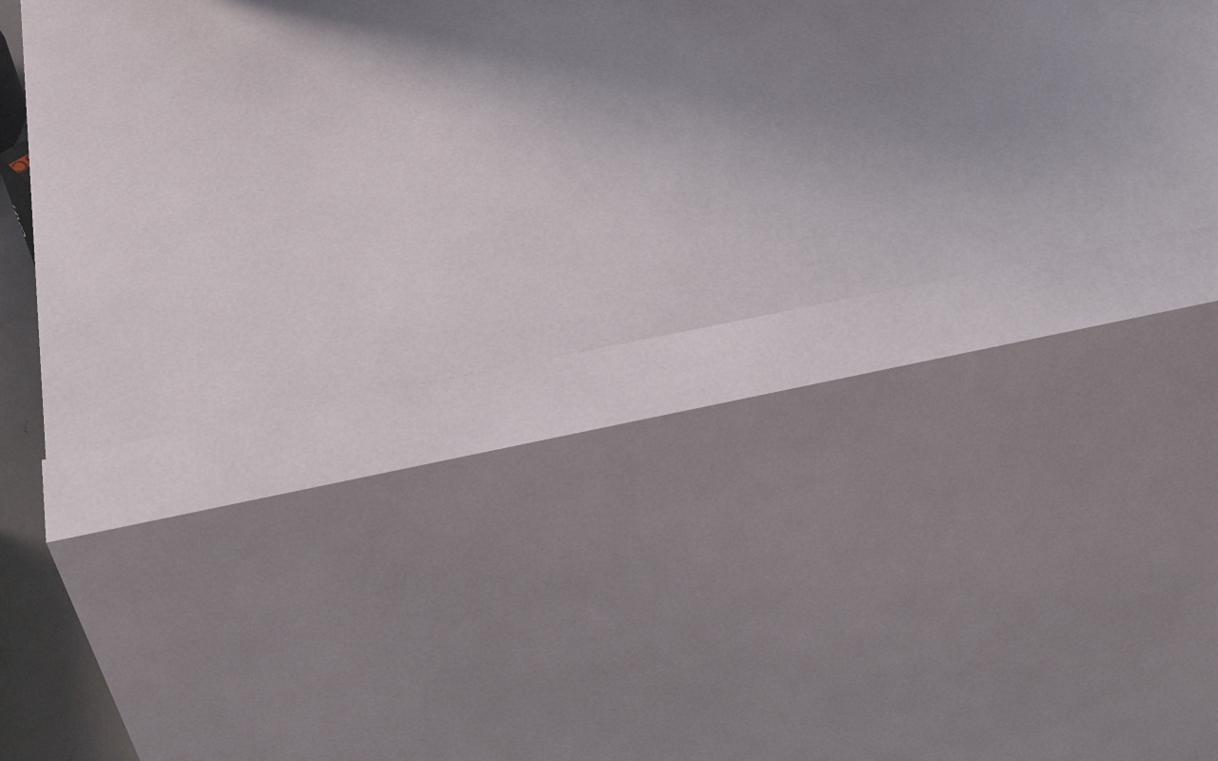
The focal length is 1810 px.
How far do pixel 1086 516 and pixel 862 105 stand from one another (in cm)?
8.2

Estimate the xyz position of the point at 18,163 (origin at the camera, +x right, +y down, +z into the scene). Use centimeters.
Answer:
(-19.5, -7.2, 59.7)

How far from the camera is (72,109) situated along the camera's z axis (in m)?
0.32

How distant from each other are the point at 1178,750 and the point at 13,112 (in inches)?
21.10

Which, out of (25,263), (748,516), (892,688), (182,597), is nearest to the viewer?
(182,597)

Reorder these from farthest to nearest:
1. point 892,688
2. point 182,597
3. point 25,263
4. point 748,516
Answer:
point 25,263 > point 892,688 > point 748,516 > point 182,597

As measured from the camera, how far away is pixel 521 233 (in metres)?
0.29

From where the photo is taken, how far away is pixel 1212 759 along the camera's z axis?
1.328 feet

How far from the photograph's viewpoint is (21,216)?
61.6cm

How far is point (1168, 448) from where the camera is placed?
12.12 inches

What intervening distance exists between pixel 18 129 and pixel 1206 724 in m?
0.54

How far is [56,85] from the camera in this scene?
0.32m

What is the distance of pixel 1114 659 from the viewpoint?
0.36 metres

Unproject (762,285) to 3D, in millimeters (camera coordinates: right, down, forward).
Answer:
(24, -15, 286)

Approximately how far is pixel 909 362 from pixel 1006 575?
0.07m

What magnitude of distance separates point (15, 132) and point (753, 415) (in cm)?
54.8

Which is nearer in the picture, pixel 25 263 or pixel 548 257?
pixel 548 257

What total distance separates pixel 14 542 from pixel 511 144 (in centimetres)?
36.6

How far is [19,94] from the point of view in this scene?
0.75 m

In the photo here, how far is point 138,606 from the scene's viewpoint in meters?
0.27

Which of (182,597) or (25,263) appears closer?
(182,597)

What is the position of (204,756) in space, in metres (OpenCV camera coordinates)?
(-0.068, 0.063, 0.304)
